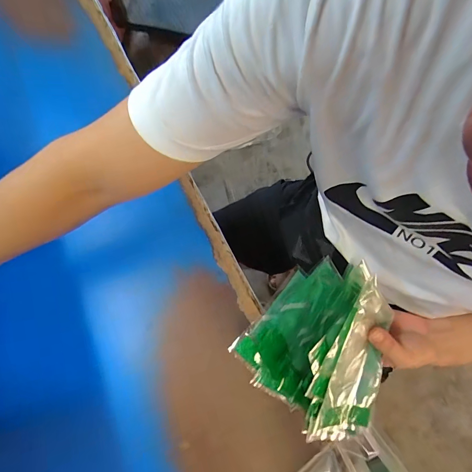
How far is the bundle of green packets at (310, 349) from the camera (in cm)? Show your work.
Edges: (254, 387), (371, 273)
Physical size ≈ 18.7 cm
Size in pixels = √((371 - 254)² + (387 - 273)²) = 163 px
Focal length ≈ 310 px
Depth = focal length × physical size / size in pixels = 310 × 18.7 / 163 = 35.6 cm
